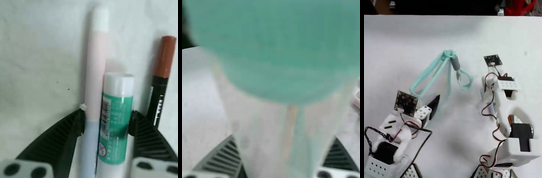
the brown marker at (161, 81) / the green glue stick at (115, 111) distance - 37 mm
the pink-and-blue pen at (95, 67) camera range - 109 mm
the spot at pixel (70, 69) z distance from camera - 113 mm
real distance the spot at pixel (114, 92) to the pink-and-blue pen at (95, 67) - 21 mm
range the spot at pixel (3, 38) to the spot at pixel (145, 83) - 98 mm
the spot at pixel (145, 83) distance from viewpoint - 116 mm
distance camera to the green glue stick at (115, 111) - 110 mm
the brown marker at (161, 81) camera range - 110 mm
